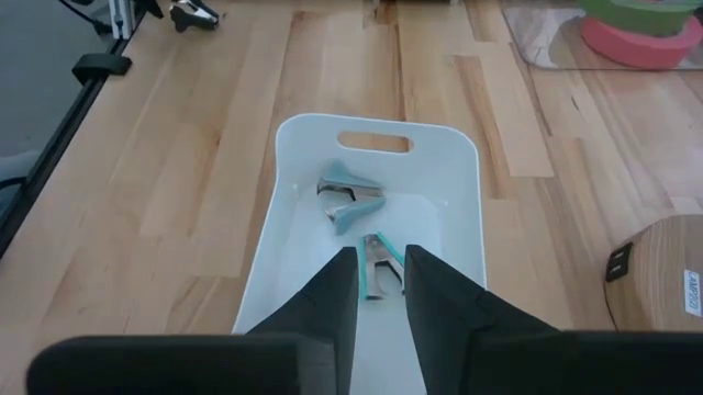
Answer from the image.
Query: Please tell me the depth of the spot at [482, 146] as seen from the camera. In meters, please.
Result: 0.346 metres, roughly.
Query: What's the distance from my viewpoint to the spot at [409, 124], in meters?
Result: It's about 0.248 metres away.
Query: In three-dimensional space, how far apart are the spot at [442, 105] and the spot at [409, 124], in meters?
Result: Approximately 0.146 metres.
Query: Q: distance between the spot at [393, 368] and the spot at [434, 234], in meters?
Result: Close to 0.107 metres.
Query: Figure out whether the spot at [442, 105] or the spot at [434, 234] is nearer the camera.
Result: It's the spot at [434, 234].
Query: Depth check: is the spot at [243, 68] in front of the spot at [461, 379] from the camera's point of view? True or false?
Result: false
